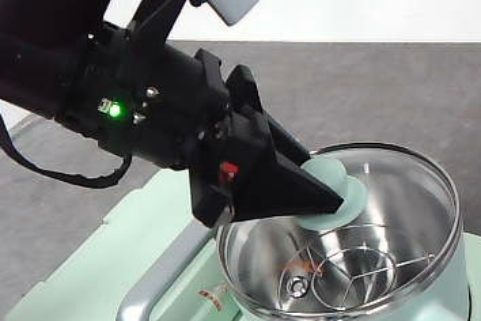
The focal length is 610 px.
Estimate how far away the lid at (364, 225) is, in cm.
38.5
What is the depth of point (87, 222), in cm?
71.3
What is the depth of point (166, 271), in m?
0.424
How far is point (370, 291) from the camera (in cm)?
37.6
